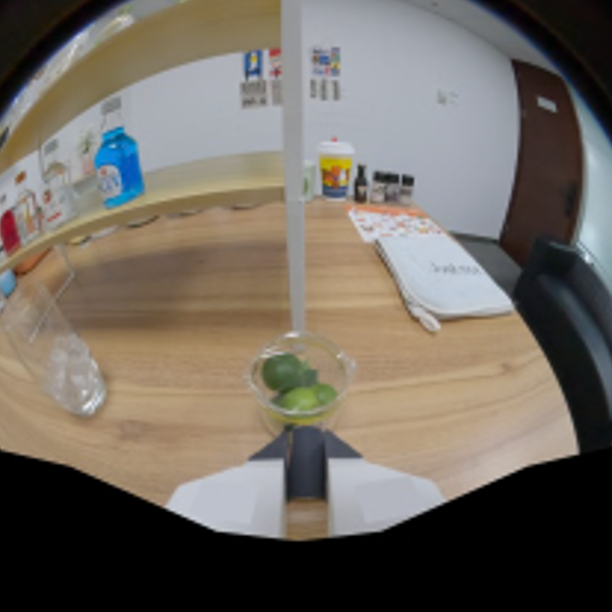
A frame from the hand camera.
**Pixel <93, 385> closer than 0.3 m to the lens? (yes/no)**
Yes

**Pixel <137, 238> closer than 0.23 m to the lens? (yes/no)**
No

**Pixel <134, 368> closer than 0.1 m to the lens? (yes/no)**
No

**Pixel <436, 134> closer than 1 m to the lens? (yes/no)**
No

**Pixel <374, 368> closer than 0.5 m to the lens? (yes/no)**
Yes

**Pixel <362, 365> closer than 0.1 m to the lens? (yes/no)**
No

